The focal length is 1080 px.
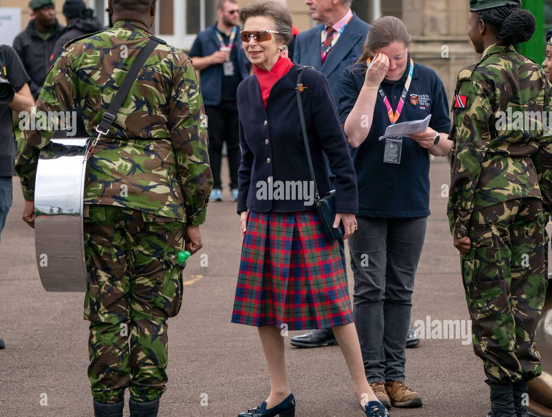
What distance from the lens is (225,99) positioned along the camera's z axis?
13.0 m

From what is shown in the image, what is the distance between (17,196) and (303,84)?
9654 mm

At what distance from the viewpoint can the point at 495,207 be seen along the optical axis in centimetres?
476

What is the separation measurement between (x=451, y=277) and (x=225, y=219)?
3.45 metres

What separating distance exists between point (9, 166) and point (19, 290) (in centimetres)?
203

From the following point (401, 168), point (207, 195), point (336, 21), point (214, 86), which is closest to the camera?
point (207, 195)

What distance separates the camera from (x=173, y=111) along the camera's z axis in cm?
453

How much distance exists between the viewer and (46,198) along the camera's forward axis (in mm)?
4379

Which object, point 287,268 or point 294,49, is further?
point 294,49

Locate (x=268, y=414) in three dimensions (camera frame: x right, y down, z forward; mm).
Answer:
(-35, 1008, 5302)

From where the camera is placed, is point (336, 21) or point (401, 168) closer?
point (401, 168)

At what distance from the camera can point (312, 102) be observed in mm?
5155

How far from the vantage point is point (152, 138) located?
14.9ft

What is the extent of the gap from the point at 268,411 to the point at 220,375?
36.3 inches

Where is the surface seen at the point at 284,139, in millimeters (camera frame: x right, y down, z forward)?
(40, -331, 5186)

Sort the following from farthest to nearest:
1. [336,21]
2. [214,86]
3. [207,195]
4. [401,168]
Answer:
[214,86] → [336,21] → [401,168] → [207,195]

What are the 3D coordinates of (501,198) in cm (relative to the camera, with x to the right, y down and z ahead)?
(99, -4, 474)

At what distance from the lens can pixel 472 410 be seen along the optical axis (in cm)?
544

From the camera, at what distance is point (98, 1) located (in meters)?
18.5

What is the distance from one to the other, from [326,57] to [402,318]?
76.2 inches

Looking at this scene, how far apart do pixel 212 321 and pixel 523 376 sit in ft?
10.3

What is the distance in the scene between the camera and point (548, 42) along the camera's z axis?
558cm

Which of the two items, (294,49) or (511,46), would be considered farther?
(294,49)
